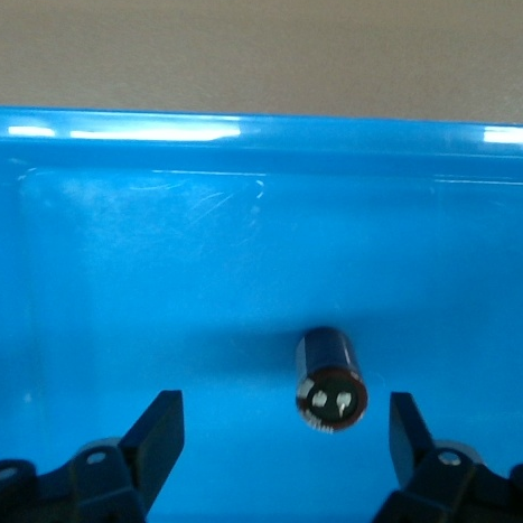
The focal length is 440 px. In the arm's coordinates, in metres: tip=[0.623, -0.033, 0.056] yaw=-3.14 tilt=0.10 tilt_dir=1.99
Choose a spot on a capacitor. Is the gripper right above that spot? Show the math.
Capacitor: at (333, 397)
Spot straight below the gripper: (287, 356)
Error right in the picture ≈ 0.020 m
Error up in the picture ≈ 0.004 m
Picture right, in the arm's axes = (cos(yaw), sin(yaw)) = (cos(-3.14), sin(-3.14)) = (-1.000, -0.002)
Picture up, in the arm's axes = (-sin(yaw), cos(yaw)) = (0.002, -1.000)
Move = error right × picture right + error up × picture up = 0.020 × (-1.000, -0.002) + 0.004 × (0.002, -1.000) = (-0.020, -0.004) m
Goal = tip + move = (0.623, -0.033) + (-0.020, -0.004) = (0.603, -0.037) m
Length of the move = √((-0.020)² + (-0.004)²) = 0.02040 m
Lined up (within 0.02 m)? 0.02040 ≥ 0.02, so no
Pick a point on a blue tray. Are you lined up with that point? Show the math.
Blue tray: at (138, 254)
Spot straight below the gripper: (287, 356)
Error right in the picture ≈ -0.071 m
Error up in the picture ≈ 0.056 m
Picture right, in the arm's axes = (cos(yaw), sin(yaw)) = (cos(-3.14), sin(-3.14)) = (-1.000, -0.002)
Picture up, in the arm's axes = (-sin(yaw), cos(yaw)) = (0.002, -1.000)
Move = error right × picture right + error up × picture up = -0.071 × (-1.000, -0.002) + 0.056 × (0.002, -1.000) = (0.071, -0.056) m
Goal = tip + move = (0.623, -0.033) + (0.071, -0.056) = (0.694, -0.089) m
Length of the move = √(0.071² + (-0.056)²) = 0.090 m
Lined up (within 0.02 m)? 0.090 ≥ 0.02, so no
